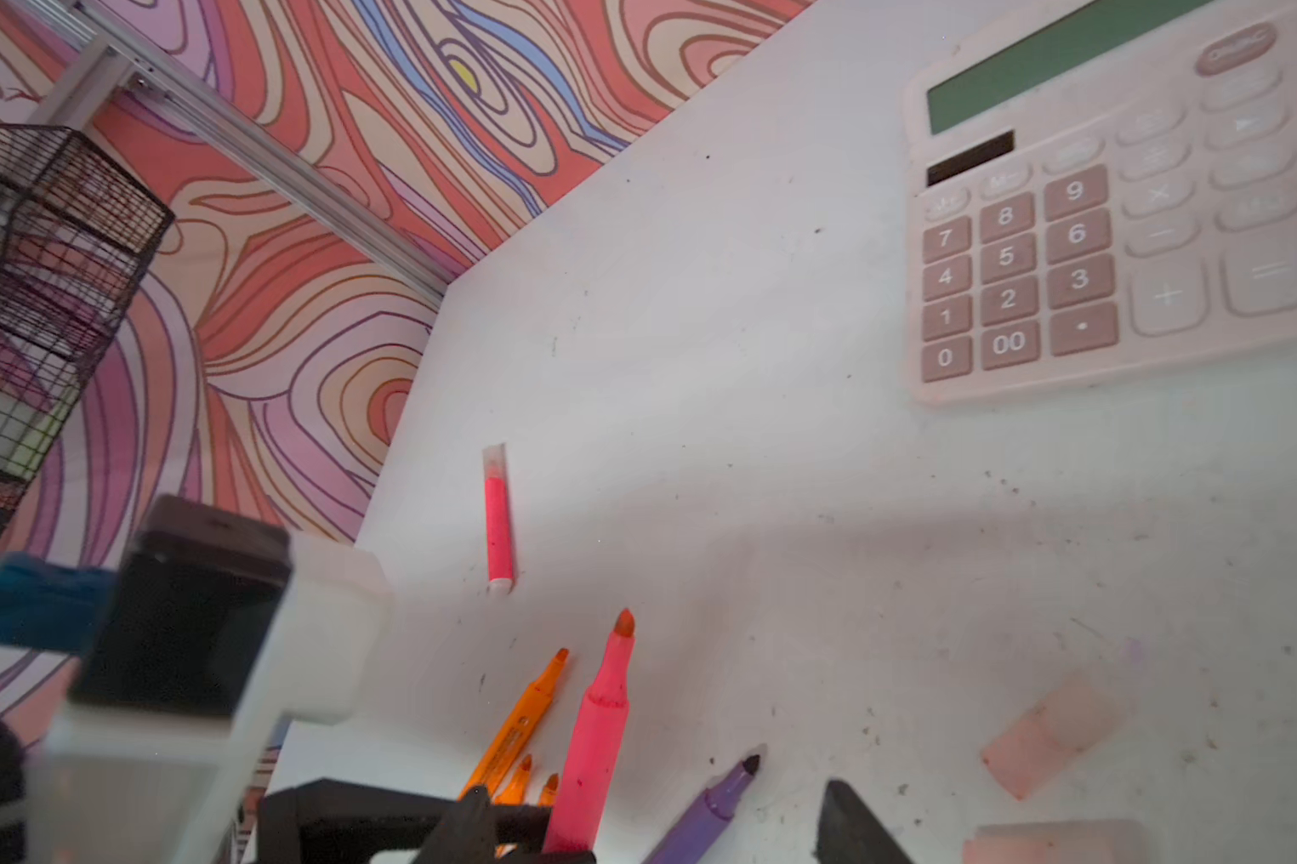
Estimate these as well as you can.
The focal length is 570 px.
Question: The pale pink translucent cap @ (x=1072, y=718) — how long is it (centimeters)? Answer in JSON.
Answer: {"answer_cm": 3.8}

Question: what depth is the pale pink translucent cap @ (x=1072, y=718) at
Use centimeters. Answer in JSON.
Answer: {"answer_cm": 16.7}

Question: What's the length of the vector from the pale pink translucent cap @ (x=1072, y=718) to the purple pen @ (x=709, y=814) (centimeters)? Answer in JSON.
Answer: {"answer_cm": 12.6}

